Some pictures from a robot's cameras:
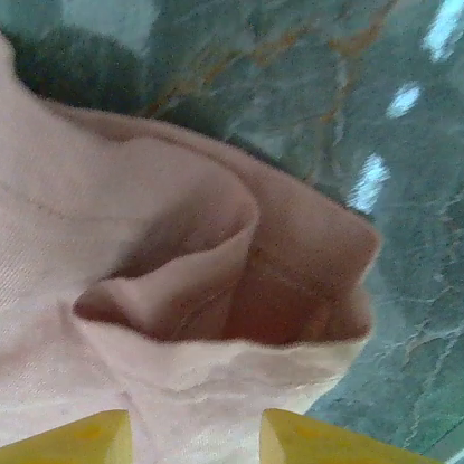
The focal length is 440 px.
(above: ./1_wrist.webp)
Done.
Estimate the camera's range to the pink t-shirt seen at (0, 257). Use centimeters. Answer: I'd estimate 10.8 cm.
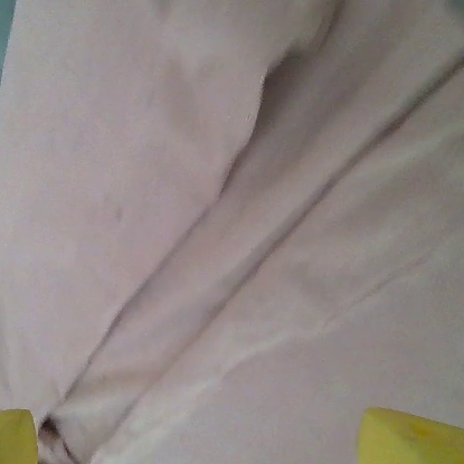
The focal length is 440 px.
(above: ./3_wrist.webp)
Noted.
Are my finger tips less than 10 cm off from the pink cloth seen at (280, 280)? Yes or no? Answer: yes
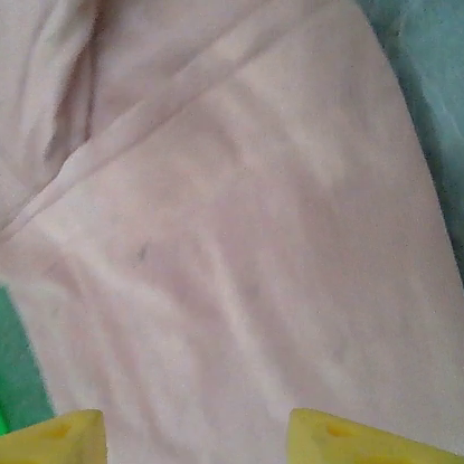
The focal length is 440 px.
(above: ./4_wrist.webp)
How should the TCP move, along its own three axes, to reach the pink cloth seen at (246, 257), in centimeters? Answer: Head 1.8 cm to the right, 0.5 cm up and 7.6 cm forward.
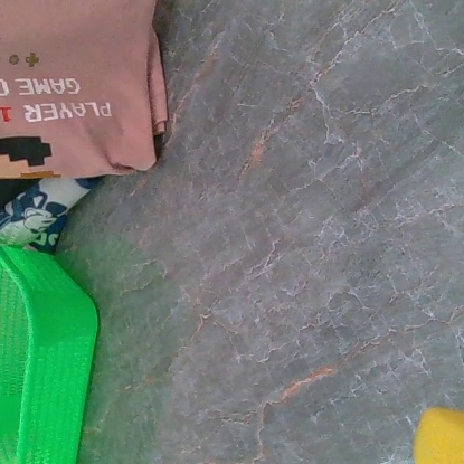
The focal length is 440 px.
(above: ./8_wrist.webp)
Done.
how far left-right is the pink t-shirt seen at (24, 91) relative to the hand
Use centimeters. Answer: Roughly 14.0 cm to the left.
